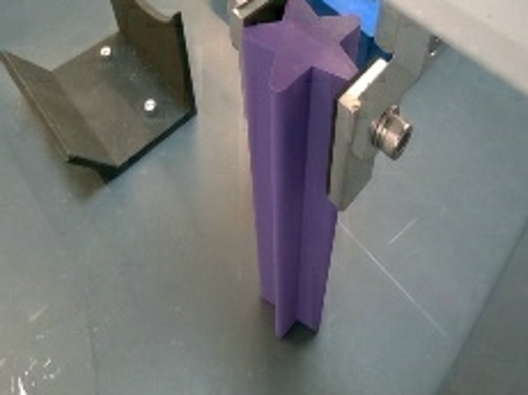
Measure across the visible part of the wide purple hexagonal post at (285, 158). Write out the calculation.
True size ≈ 14.4 cm
Endpoints: (268, 300), (305, 6)
Apparent size = sqrt((305 - 268)^2 + (300 - 6)^2) = 296 px
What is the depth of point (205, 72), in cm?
34.4
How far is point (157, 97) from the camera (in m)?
0.316
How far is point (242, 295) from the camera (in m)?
0.245
